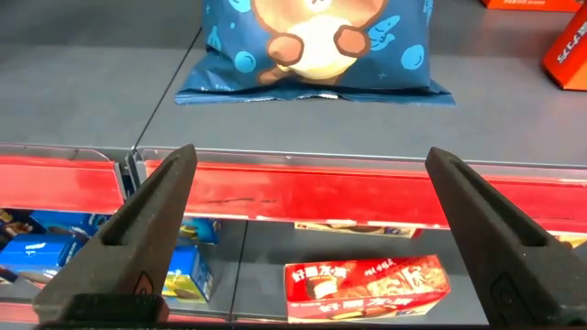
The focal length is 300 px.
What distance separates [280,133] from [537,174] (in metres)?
0.168

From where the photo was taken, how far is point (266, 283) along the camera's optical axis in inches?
20.09

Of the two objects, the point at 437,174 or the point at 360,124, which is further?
the point at 360,124

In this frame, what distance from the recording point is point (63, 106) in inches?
9.31

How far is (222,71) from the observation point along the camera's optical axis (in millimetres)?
218

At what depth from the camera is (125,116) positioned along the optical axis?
227mm

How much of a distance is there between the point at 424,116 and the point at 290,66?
0.346ft

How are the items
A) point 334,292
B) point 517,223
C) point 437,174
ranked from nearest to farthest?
1. point 517,223
2. point 437,174
3. point 334,292

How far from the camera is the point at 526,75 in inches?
10.14

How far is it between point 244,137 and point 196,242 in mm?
404

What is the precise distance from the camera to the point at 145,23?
33.0cm

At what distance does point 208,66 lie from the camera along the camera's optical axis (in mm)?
220

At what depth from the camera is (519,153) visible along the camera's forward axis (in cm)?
19.6

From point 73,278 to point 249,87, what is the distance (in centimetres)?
18.6

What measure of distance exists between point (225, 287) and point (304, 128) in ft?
1.295

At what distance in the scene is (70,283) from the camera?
63 millimetres

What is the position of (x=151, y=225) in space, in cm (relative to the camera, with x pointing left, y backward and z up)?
(3.8, -8.1, -1.7)

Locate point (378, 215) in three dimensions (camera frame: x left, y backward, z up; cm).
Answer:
(-6.0, -20.8, -3.6)

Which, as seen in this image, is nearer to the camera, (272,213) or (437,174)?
(437,174)

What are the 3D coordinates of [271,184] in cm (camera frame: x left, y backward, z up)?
(1.4, -20.1, -1.4)

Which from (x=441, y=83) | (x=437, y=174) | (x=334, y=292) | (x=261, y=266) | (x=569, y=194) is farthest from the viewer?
(x=261, y=266)

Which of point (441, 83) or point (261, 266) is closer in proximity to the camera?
point (441, 83)

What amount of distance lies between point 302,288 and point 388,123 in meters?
0.313
